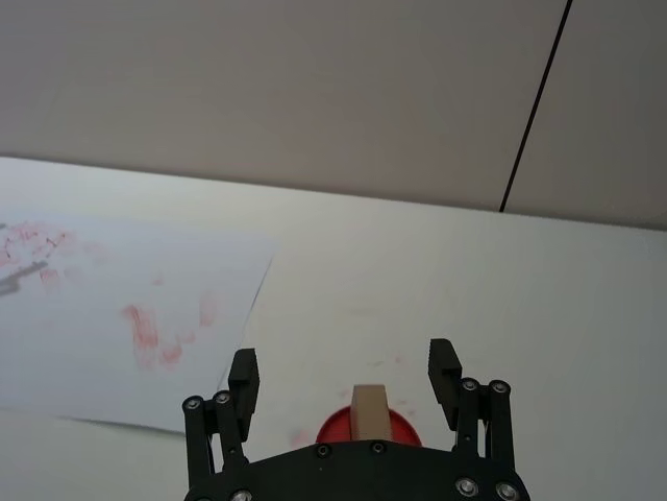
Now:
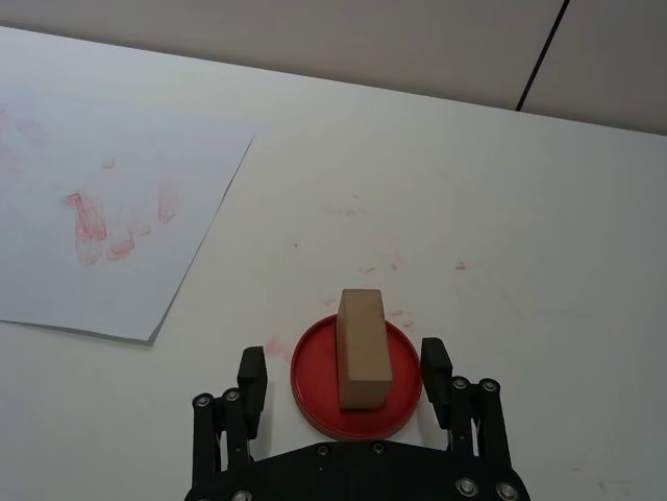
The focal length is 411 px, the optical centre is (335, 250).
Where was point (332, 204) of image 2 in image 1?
[344, 306]
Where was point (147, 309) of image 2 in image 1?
hidden
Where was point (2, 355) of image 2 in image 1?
[77, 450]
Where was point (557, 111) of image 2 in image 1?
[536, 209]
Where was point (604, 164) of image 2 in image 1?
[579, 257]
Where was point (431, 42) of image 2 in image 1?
[421, 161]
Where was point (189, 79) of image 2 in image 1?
[221, 202]
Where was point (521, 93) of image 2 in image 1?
[502, 196]
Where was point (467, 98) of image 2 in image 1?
[456, 202]
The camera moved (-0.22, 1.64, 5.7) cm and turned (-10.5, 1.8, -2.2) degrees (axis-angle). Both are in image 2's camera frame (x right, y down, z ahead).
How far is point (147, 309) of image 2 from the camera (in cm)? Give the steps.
Match in image 1: hidden, so can't triangulate
Estimated depth: about 23.0 cm
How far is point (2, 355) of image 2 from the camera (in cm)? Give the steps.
Match in image 1: (77, 450)
Lens distortion: small
With the camera's turn undone = (77, 450) rotated by (10.5, -1.8, 2.2) degrees = (71, 357)
Parallax in x = 71 - 2 = 69 px
Pixels from centre = 71 - 335 = -264 px
Depth = (focal length * move right - pixels from centre * move ahead) / parallax = (411 * (-0.22) - (-264) * 5.7) / 69 = (-90.42 - (-1504.8)) / 69 = 1414.38 / 69 = 20.5 cm
